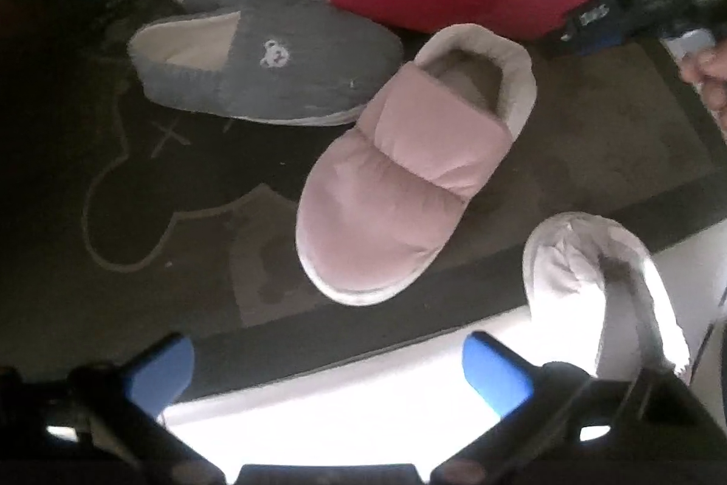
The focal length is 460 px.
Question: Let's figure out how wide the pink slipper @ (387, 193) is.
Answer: Around 0.098 m

